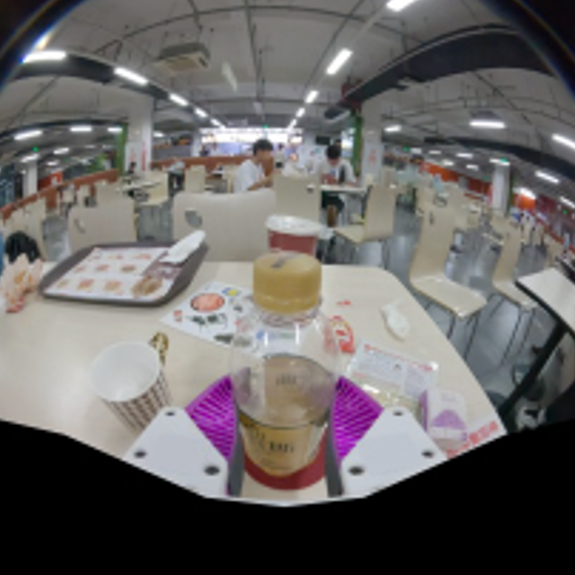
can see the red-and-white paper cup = yes
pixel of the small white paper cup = 132,382
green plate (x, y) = green plate not visible
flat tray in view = yes
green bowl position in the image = not in this picture
